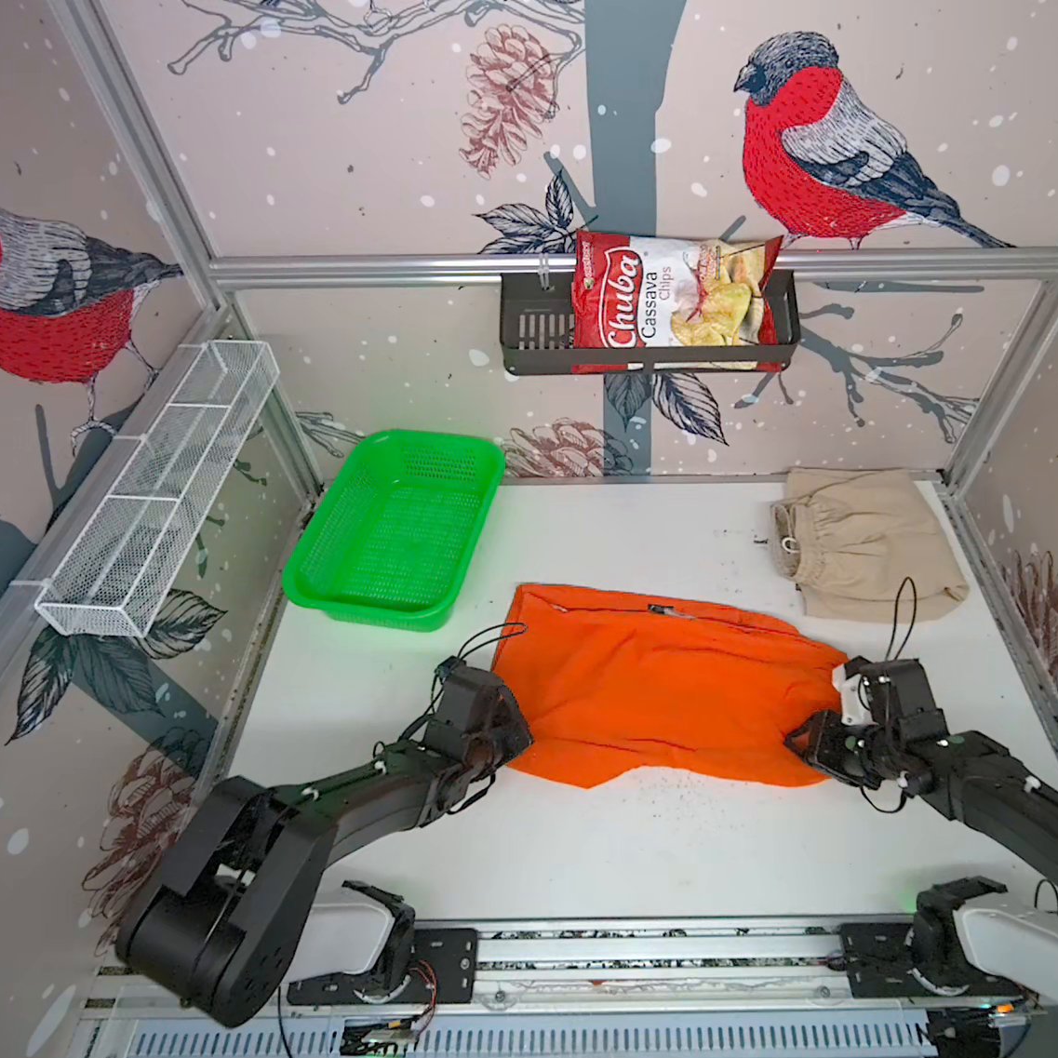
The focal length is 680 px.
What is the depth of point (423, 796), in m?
0.625
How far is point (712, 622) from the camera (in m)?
1.013
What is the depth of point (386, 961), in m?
0.655
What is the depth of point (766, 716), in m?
0.955
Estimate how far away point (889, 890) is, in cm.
81.0
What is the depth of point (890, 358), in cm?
109.6
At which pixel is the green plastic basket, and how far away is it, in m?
(395, 541), 1.150 m
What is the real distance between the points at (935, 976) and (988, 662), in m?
0.483
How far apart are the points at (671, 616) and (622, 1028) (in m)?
0.514
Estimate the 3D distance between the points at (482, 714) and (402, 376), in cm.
62.6
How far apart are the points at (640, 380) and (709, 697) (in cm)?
53.0
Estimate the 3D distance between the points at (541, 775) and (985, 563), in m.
0.843
